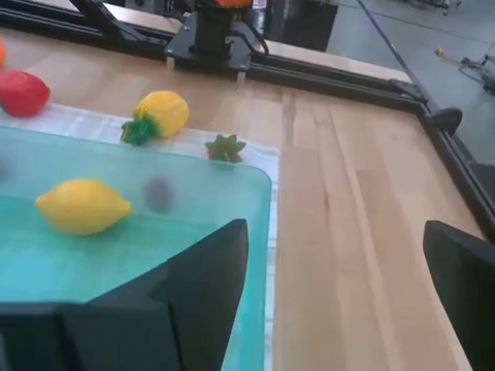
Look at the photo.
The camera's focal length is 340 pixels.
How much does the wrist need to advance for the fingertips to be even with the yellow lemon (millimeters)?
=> Roughly 126 millimetres.
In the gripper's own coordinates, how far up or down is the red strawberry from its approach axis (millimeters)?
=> Up: 26 millimetres.
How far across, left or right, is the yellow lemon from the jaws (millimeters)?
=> Left: 169 millimetres.
